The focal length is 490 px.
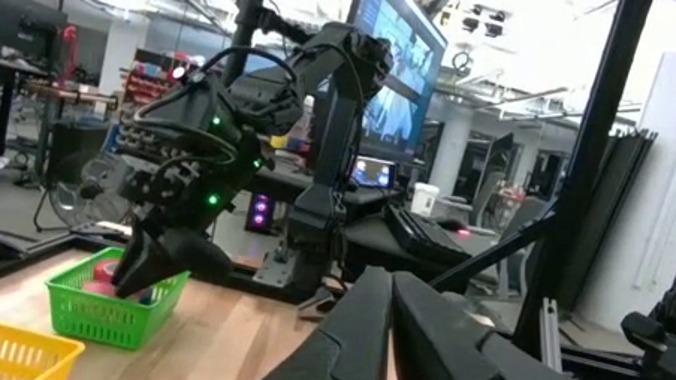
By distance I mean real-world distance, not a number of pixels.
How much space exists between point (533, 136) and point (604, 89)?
3.833m

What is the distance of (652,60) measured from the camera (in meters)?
3.524

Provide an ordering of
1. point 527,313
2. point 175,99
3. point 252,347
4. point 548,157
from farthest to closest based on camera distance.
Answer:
point 548,157, point 527,313, point 252,347, point 175,99

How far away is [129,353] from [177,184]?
0.617 feet

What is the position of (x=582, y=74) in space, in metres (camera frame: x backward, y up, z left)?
(-4.152, 0.995, -2.105)

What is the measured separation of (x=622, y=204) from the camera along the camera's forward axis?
138.16 inches

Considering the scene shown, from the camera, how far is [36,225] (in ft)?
8.988

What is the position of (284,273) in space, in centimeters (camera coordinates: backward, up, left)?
(-78.5, -13.5, 8.6)

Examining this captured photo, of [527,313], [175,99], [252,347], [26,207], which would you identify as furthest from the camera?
[26,207]

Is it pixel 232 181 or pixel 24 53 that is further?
pixel 24 53

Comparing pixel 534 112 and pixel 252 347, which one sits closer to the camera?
pixel 252 347

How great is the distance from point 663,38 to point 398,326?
4242 mm

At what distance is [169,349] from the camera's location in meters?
0.525

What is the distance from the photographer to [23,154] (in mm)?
3555

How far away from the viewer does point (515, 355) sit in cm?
6.6

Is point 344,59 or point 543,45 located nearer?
point 344,59

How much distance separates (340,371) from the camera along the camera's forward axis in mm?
62

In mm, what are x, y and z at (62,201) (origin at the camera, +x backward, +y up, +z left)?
(-2982, -71, 1695)

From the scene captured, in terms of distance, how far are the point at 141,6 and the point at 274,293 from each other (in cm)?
439.2

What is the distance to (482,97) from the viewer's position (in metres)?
4.398

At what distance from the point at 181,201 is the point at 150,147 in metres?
0.059

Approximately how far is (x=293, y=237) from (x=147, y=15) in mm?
4365

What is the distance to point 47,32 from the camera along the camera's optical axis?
3.444 m
